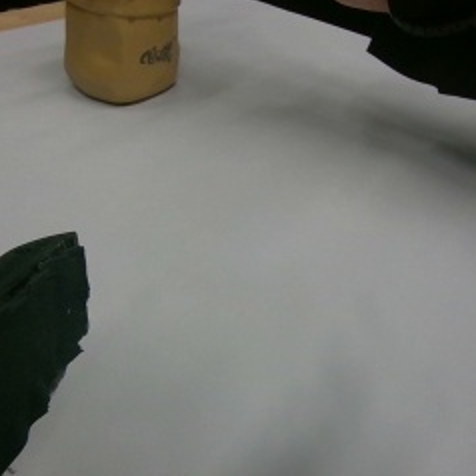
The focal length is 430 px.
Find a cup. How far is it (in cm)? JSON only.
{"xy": [123, 51], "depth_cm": 28.3}
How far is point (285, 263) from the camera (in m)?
0.216
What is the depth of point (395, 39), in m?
0.300
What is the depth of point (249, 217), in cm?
23.8
